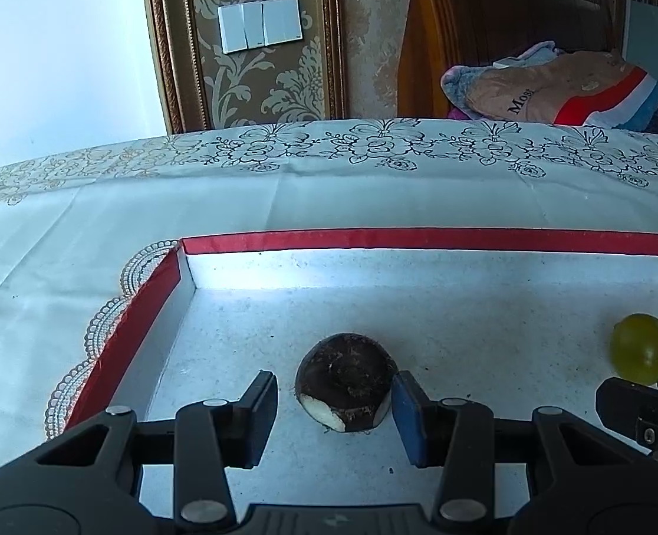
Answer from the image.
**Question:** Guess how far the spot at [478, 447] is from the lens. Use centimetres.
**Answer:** 7.8 cm

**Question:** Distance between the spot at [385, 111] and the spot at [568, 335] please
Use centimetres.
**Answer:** 102.3 cm

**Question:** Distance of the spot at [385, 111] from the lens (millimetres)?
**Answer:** 1121 mm

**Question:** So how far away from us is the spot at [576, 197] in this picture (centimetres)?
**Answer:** 32.7 cm

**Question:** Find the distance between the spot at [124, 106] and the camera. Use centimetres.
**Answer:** 67.2 cm

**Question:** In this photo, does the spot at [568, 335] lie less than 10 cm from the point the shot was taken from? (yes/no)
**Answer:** no

